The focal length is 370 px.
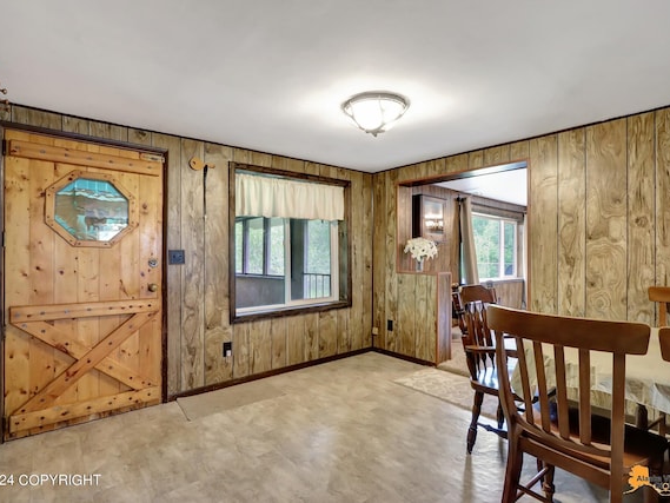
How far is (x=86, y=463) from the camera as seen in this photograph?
2.32 meters

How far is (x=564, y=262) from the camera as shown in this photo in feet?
9.95

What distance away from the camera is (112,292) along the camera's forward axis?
3.04 meters

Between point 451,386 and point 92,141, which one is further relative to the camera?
point 451,386

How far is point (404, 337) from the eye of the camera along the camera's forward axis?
14.7 feet

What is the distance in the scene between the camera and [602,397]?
1.73 m

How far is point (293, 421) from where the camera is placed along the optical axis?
2851 millimetres

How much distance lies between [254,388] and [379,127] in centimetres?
263

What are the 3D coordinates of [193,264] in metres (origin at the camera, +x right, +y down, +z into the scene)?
(-1.30, 0.12, 3.42)

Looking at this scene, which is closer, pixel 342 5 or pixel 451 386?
pixel 342 5

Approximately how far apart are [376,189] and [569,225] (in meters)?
2.42

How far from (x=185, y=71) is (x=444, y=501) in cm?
275

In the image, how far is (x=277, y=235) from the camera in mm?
5463

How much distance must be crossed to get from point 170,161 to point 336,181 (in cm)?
189

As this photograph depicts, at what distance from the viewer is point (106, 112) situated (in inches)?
110

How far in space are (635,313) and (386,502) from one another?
2266 mm

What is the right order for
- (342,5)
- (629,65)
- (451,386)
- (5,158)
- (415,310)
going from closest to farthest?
(342,5) → (629,65) → (5,158) → (451,386) → (415,310)

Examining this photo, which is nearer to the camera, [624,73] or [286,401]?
[624,73]

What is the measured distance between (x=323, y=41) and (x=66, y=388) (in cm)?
302

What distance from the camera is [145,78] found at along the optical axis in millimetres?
2238

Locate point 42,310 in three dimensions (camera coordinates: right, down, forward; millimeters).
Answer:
(-2099, 424, 2718)

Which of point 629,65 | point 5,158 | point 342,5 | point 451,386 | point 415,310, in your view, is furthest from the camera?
point 415,310

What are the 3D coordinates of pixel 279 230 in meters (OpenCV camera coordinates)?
(-0.80, -0.31, 5.38)
